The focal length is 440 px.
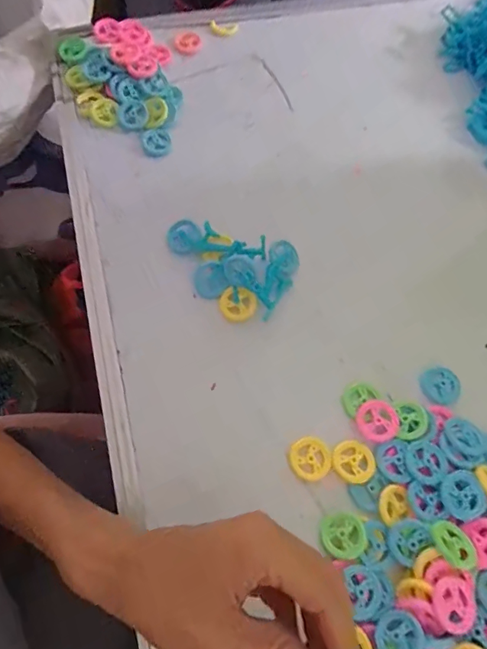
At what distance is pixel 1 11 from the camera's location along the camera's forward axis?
2.273ft

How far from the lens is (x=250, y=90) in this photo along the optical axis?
44.9cm

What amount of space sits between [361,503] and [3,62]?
53.4cm

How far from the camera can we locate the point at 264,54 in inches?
18.27

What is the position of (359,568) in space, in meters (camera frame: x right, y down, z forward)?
(0.074, 0.157, 0.294)

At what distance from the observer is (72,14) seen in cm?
54.7

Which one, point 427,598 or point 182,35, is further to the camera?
point 182,35

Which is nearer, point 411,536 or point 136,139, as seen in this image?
point 411,536

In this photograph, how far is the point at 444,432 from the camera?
0.334 meters

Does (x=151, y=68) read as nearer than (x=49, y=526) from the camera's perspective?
No

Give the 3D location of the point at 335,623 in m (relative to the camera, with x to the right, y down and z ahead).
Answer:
(0.041, 0.135, 0.207)

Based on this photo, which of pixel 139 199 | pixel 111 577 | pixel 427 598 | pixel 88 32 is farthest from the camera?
pixel 88 32

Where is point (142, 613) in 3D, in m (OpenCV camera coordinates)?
(-0.048, 0.137, 0.212)

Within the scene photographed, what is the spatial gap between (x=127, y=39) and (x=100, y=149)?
0.135m

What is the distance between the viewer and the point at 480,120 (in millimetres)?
460

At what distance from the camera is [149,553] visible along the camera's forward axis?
228 millimetres

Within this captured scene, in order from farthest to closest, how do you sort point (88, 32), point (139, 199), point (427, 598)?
point (88, 32)
point (139, 199)
point (427, 598)

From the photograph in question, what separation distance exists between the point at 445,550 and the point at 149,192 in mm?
359

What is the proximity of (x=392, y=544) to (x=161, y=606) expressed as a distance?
0.166 m

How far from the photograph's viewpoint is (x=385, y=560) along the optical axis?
305 millimetres

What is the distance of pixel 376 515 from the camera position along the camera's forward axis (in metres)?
0.312

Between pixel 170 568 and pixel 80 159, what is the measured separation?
13.77 inches
